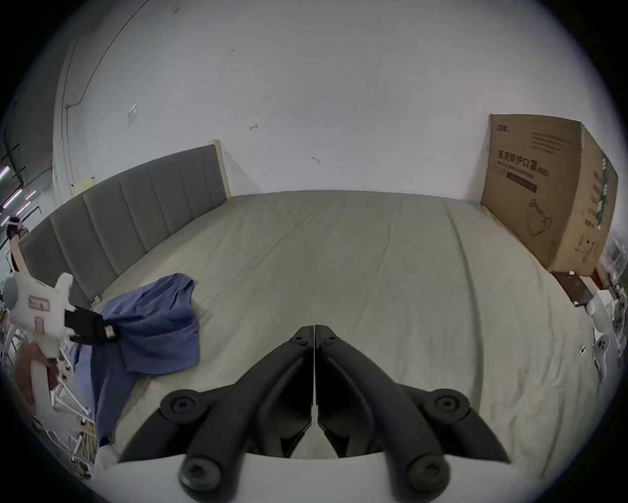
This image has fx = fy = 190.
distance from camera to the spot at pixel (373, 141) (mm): 780
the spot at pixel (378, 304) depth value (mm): 309
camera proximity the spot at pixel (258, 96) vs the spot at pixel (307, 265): spot at pixel (307, 265)
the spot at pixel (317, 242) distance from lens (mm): 495
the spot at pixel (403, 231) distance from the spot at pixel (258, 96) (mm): 969
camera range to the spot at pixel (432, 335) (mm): 241
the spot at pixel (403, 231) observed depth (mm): 516
